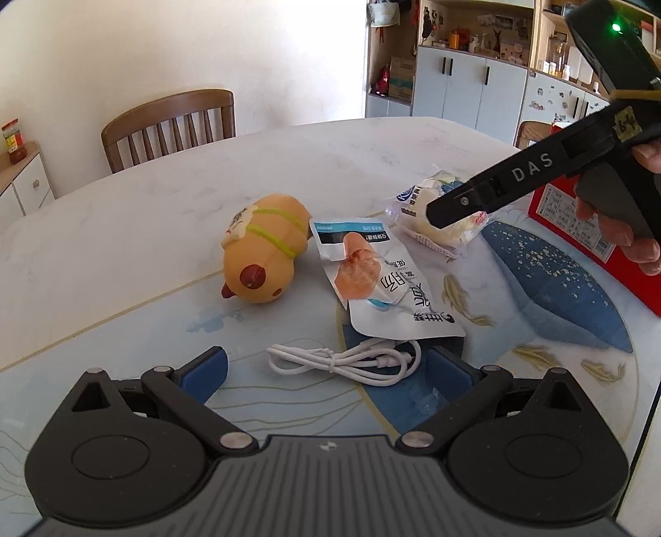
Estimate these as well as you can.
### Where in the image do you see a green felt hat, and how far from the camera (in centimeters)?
green felt hat not found

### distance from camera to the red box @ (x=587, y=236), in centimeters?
23.1 cm

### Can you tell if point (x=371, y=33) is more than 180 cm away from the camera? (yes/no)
yes

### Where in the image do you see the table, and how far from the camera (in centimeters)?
(x=124, y=231), 24.9 cm

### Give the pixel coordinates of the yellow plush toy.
(x=265, y=252)

